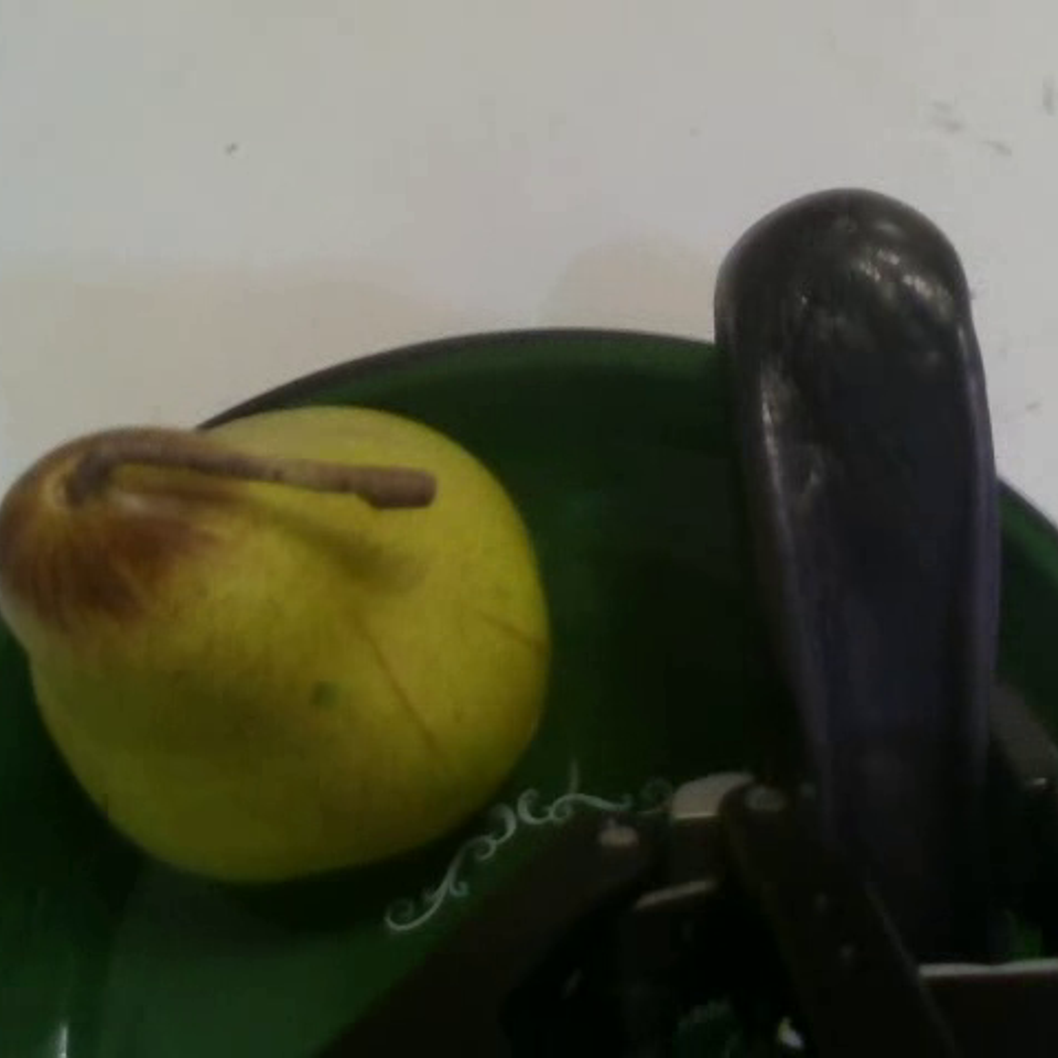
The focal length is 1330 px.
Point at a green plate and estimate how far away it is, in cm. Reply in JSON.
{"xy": [638, 640], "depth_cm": 25.2}
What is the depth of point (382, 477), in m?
0.177
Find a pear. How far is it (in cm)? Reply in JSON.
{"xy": [283, 640], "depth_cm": 17.6}
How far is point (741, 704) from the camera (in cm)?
24.6
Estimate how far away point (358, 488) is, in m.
0.175
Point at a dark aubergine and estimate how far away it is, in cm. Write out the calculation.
Location: (867, 532)
Edges: (766, 599), (1000, 556)
Size in the image = sqrt((1000 - 766)^2 + (599 - 556)^2) = 238 px
Real size ≈ 3.1 cm
Distance from the camera = focal length * real size / size in the image = 1330 * 3.1 / 238 = 17.3 cm
